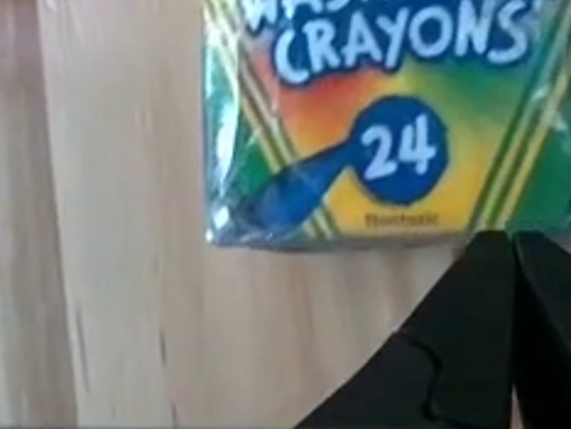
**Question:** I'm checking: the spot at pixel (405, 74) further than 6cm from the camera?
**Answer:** Yes

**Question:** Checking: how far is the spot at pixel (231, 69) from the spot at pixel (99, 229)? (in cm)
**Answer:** 6.5

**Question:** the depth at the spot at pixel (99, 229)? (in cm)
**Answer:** 17.9

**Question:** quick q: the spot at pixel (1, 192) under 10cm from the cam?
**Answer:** No

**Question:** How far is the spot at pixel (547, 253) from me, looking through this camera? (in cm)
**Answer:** 9.3

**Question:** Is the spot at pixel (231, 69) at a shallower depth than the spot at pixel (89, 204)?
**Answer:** Yes

